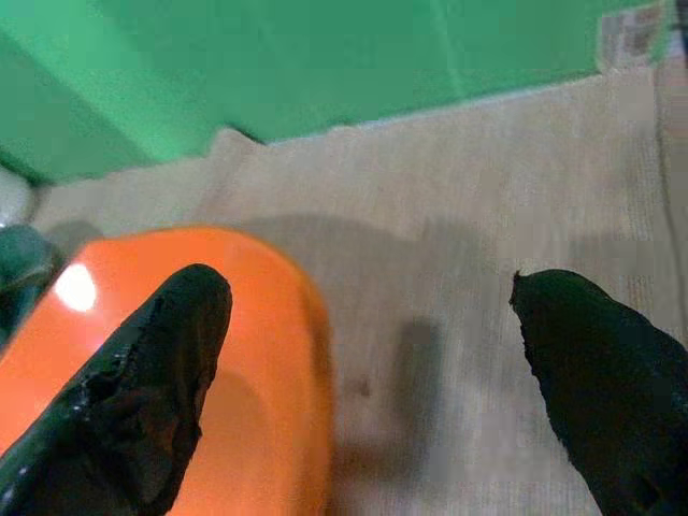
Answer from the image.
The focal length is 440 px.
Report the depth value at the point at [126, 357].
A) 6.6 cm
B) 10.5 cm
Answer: A
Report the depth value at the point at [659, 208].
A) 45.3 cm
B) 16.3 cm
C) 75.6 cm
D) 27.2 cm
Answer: B
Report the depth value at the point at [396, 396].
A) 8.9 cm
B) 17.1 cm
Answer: B
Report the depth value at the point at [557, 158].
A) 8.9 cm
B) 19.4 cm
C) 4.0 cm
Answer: B
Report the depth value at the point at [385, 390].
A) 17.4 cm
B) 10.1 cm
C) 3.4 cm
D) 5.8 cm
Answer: A
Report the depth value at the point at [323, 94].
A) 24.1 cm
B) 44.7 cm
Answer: A
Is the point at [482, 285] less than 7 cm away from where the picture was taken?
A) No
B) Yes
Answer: A
